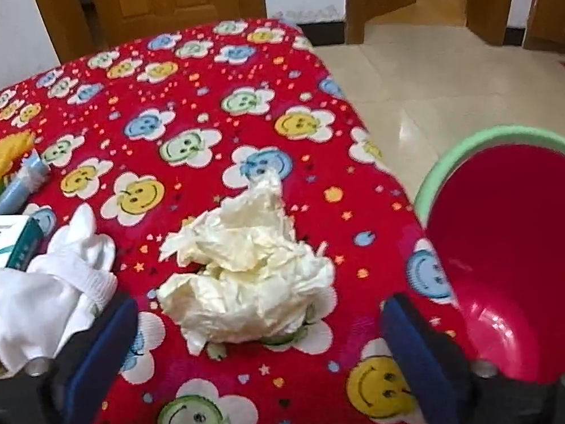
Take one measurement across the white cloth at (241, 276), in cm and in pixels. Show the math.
Real size ≈ 4.9 cm
Endpoints: (173, 320), (297, 241)
Size in the image = √((297 - 173)² + (320 - 241)²) = 147 px
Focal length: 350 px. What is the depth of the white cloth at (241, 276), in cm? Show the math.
Distance = focal length · real size / size in the image = 350 · 4.9 / 147 = 11.7 cm
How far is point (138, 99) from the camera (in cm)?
26.7
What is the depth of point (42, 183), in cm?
20.2
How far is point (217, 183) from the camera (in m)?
0.191
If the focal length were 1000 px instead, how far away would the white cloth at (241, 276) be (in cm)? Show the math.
Distance = focal length · real size / size in the image = 1000 · 4.9 / 147 = 33.3 cm
